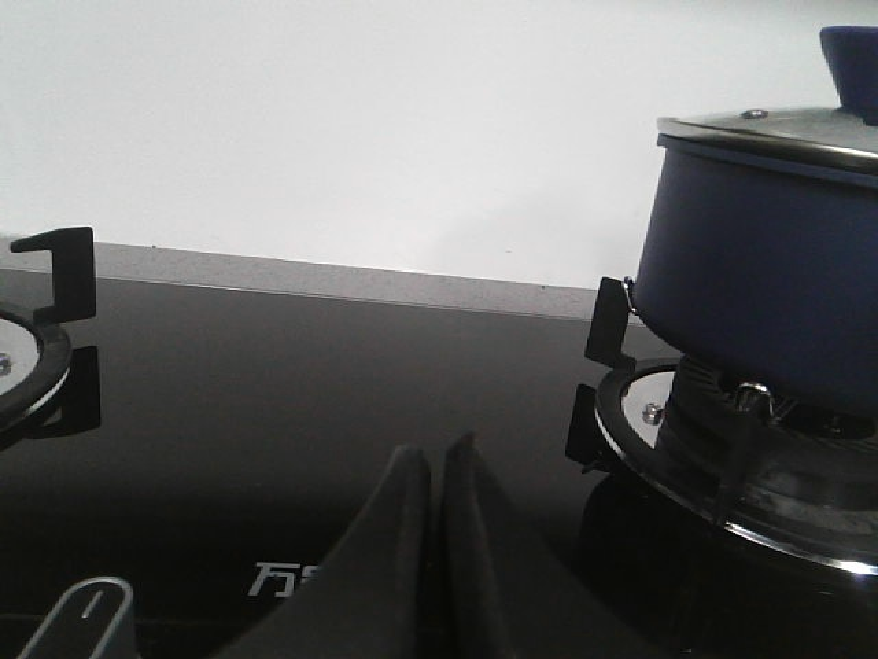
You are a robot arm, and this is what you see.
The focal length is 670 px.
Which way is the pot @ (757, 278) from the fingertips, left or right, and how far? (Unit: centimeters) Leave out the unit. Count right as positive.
+12.2
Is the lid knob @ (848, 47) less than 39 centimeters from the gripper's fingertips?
yes
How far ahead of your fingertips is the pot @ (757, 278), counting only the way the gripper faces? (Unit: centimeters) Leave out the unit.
14.3
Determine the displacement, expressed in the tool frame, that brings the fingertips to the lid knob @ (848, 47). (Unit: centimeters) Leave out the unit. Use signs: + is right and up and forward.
(+16.3, +7.2, +18.5)
